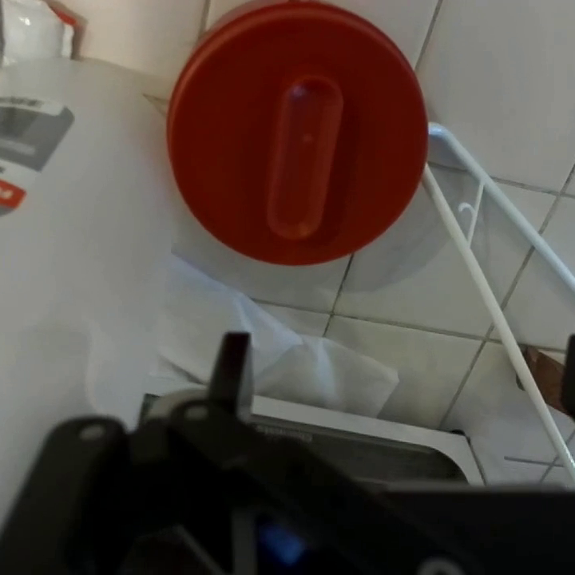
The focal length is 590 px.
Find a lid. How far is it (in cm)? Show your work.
Position in the image: (296, 114)
Edge pixels: (173, 164), (422, 102)
Span in pixels = sqrt((422 - 173)^2 + (164 - 102)^2) = 257 px
Real span: about 11.1 cm
Depth = focal length * real span / span in pixels = 590 * 11.1 / 257 = 25.5 cm
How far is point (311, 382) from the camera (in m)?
0.401
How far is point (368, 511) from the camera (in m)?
0.082
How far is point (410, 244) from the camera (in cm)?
36.5
